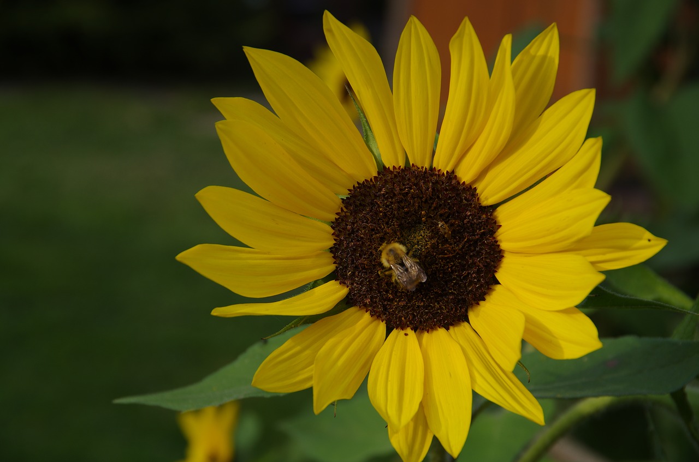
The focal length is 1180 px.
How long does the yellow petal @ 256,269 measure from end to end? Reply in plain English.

close to 4.5 cm

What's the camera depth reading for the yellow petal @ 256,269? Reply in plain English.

Its depth is about 33.6 cm.

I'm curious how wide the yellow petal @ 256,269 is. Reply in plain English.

Probably around 1.3 cm.

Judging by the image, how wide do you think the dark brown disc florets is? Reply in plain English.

Maybe 4.9 cm.

